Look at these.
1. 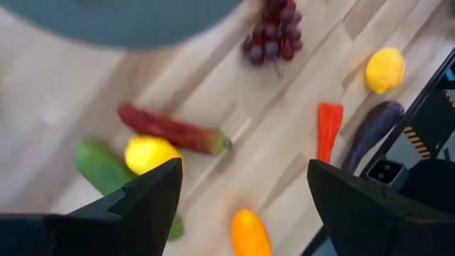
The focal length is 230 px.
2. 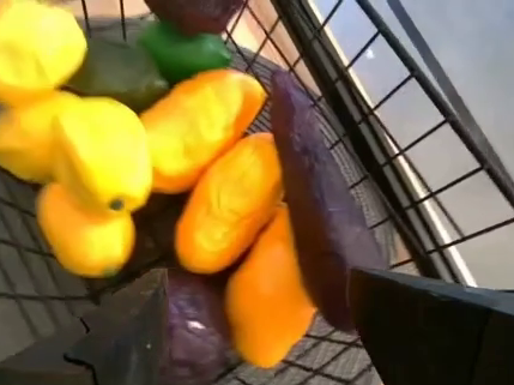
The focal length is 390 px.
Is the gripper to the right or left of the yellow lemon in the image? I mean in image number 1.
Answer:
left
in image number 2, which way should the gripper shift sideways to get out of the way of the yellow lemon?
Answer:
right
